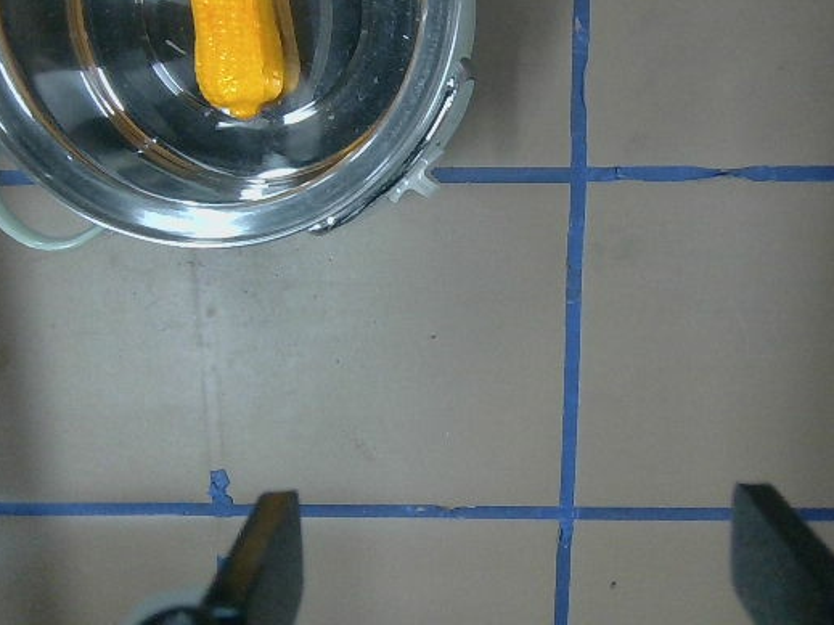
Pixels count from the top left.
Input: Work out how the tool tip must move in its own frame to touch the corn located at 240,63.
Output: Left: 12.7 cm, up: 12.9 cm, forward: 24.6 cm
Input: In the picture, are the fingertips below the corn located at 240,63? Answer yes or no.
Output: Yes
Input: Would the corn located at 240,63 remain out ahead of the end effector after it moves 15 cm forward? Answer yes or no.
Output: Yes
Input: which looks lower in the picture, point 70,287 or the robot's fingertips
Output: The robot's fingertips
